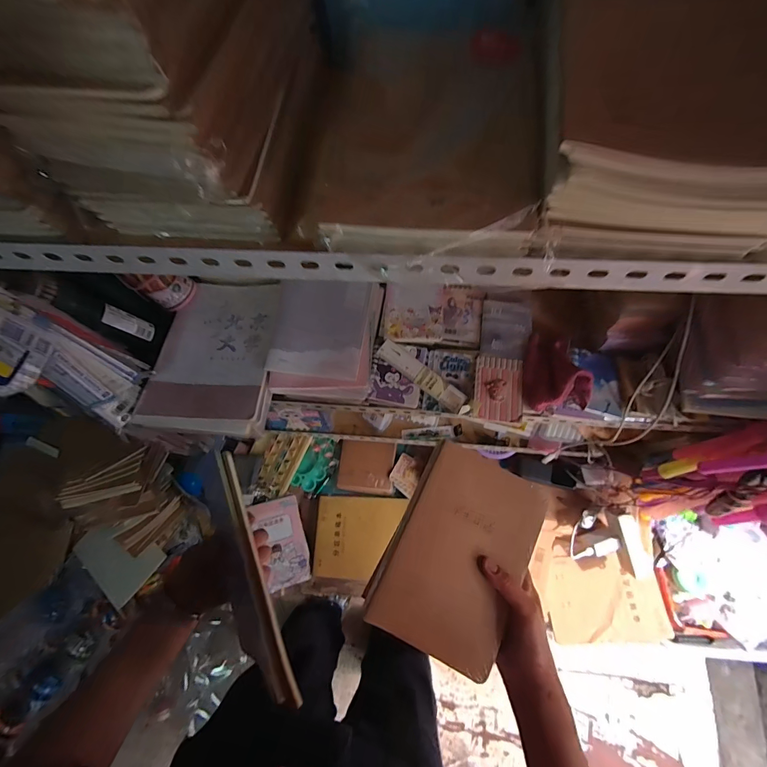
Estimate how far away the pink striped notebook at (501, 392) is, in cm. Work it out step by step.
Edge pixels: (498, 357), (498, 422)
Actual size ~ 10.4 cm
Size in pixels = 422 - 357 = 65 px
Focal length ~ 370 px
Depth = focal length * actual size / size in pixels = 370 * 10.4 / 65 = 59.2 cm
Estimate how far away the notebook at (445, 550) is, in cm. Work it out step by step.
Edge pixels: (497, 461), (408, 645)
Actual size ~ 22.5 cm
Size in pixels = sqrt((497 - 408)**2 + (645 - 461)**2) = 204 px
Depth = focal length * actual size / size in pixels = 370 * 22.5 / 204 = 40.8 cm
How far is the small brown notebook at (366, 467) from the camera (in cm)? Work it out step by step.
Edge pixels: (338, 466), (393, 466)
Actual size ~ 14.4 cm
Size in pixels = 393 - 338 = 55 px
Depth = focal length * actual size / size in pixels = 370 * 14.4 / 55 = 96.9 cm
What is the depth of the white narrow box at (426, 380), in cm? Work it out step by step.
Edge pixels: (381, 344), (463, 406)
Actual size ~ 16.6 cm
Size in pixels = sqrt((463 - 381)**2 + (406 - 344)**2) = 103 px
Depth = focal length * actual size / size in pixels = 370 * 16.6 / 103 = 59.6 cm
